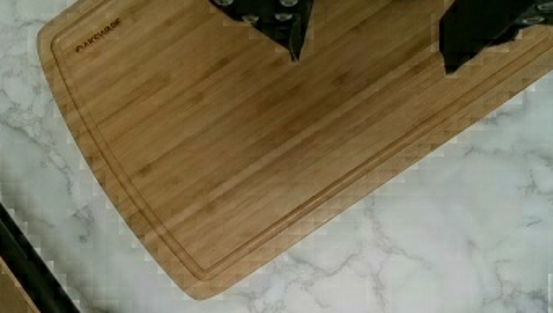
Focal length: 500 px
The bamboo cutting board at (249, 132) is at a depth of 17.2 inches.
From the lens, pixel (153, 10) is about 18.1 inches away.
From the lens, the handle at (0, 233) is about 14.6 inches away.
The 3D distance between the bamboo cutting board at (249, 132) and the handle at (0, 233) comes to 8.1 inches.
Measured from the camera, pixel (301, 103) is 17.2 inches away.
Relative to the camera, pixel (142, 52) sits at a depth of 17.9 inches.
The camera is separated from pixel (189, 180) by 17.2 inches.
